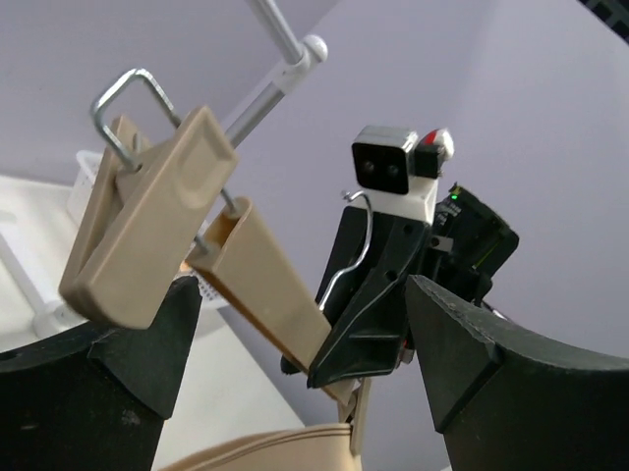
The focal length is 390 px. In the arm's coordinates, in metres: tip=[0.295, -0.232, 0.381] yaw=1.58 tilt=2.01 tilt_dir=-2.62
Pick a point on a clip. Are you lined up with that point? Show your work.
Clip: pixel (153, 193)
Going straight down, the gripper lands at: (283, 300)
Offset right in the picture: about -0.049 m
Offset up in the picture: about -0.062 m (measured in the arm's xy plane; from this camera angle, the point appears above the landing spot)
Picture right, in the arm's axes = (cos(yaw), sin(yaw)) = (cos(1.58), sin(1.58)) = (-0.009, 1.000)
Picture up, in the arm's axes = (-sin(yaw), cos(yaw)) = (-1.000, -0.009)
Move = offset right * picture right + offset up * picture up = -0.049 * (-0.009, 1.000) + (-0.062) * (-1.000, -0.009) = (0.062, -0.048) m
Goal = tip + move = (0.295, -0.232) + (0.062, -0.048) = (0.357, -0.280) m
Length of the move = sqrt(0.062^2 + (-0.048)^2) = 0.078 m
Lined up (within 0.02 m)? 0.078 >= 0.02, so no
